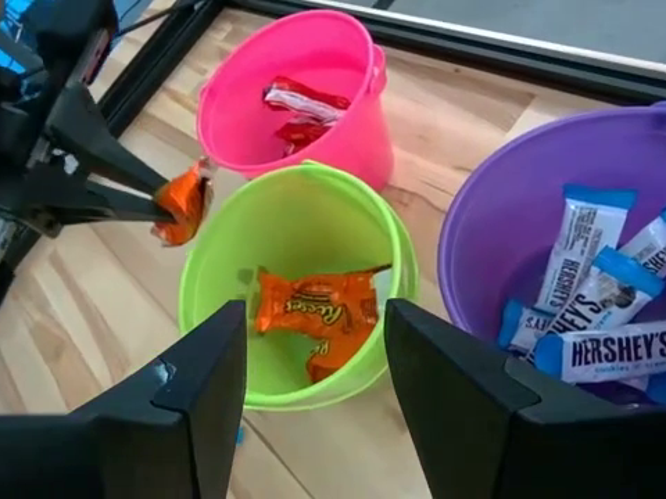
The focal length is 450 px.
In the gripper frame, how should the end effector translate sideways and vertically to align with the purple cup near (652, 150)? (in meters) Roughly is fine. right 0.17 meters and up 0.02 meters
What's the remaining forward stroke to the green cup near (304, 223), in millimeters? about 225 millimeters
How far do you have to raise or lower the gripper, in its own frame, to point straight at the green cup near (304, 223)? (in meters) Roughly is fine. down 0.05 meters
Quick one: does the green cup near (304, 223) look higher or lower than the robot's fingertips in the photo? higher
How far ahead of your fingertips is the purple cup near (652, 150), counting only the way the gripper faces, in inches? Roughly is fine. about 5 inches
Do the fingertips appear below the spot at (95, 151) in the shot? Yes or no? yes
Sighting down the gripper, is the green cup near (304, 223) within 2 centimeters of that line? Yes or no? no
